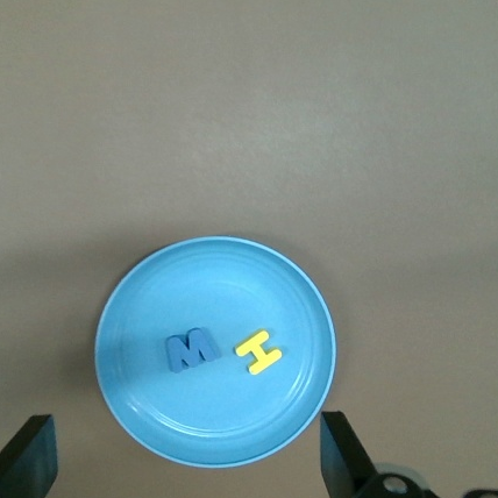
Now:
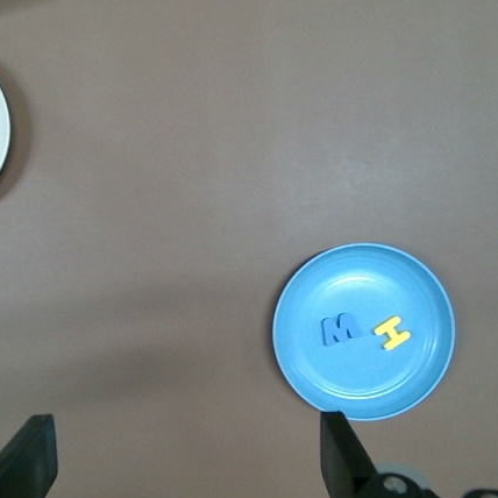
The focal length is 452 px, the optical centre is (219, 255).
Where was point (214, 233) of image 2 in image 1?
[14, 223]
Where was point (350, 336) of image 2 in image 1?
[204, 359]
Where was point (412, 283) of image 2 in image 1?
[283, 286]
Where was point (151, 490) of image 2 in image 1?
out of view
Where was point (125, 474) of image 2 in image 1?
out of view
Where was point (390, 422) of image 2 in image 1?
[260, 462]
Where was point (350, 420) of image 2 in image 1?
[210, 462]
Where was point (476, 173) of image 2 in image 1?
[367, 137]
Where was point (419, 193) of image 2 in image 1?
[293, 165]
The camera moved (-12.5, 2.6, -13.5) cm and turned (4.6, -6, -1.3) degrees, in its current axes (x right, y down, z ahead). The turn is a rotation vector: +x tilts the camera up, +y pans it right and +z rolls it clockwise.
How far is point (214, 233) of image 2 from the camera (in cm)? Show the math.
Same point in image 1: (14, 223)
Lens distortion: small
Corrected for the turn = (14, 223) rotated by (-4.6, 6, 1.3) degrees = (69, 256)
Disparity in x = 69 - 214 = -145 px
Pixels from centre = 69 - 219 = -150 px
Depth = (focal length * move right - pixels from centre * move ahead) / disparity = (452 * (-12.5) - (-150) * (-13.5)) / (-145) = (-5650 - 2025) / (-145) = -7675 / (-145) = 52.9 cm
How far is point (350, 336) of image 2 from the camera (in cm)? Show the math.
Same point in image 1: (204, 359)
Lens distortion: small
Corrected for the turn = (204, 359) rotated by (-4.6, 6, 1.3) degrees = (249, 398)
Disparity in x = 249 - 350 = -101 px
Pixels from centre = 249 - 219 = 30 px
Depth = (focal length * move right - pixels from centre * move ahead) / disparity = (452 * (-12.5) - 30 * (-13.5)) / (-101) = (-5650 - (-405)) / (-101) = -5245 / (-101) = 51.9 cm
